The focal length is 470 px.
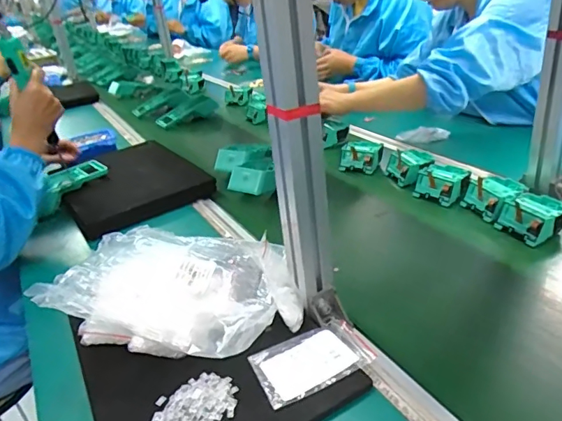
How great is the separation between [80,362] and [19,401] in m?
0.55

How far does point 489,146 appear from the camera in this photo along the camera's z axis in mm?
1032

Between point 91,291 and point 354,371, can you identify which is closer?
point 354,371

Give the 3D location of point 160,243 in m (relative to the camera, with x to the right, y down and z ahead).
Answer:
(-0.161, 0.045, 0.640)

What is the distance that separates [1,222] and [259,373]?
561 mm

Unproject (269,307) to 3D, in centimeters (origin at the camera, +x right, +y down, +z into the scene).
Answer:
(-1.3, 11.3, 55.5)

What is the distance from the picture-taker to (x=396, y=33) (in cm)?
145.3

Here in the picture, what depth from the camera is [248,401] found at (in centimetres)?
46.7

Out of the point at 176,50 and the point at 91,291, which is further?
the point at 176,50

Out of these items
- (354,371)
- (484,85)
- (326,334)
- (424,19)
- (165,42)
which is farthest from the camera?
(165,42)

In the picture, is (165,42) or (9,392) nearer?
(9,392)

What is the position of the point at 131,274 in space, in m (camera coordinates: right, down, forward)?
(-0.186, 0.080, 0.595)

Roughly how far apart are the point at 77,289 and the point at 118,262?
74 mm

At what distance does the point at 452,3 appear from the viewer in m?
1.06

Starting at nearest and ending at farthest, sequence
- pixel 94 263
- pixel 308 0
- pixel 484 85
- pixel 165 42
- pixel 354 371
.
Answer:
pixel 308 0 < pixel 354 371 < pixel 94 263 < pixel 484 85 < pixel 165 42

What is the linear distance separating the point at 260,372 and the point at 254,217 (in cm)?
50.1

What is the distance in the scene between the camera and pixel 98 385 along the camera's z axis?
517 mm

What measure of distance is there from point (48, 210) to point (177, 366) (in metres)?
0.58

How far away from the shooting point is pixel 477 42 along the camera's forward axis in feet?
2.99

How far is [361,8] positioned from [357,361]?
1.37 m

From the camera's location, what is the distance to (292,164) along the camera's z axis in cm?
48.4

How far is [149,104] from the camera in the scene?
1553 mm

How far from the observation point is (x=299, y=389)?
46.9cm
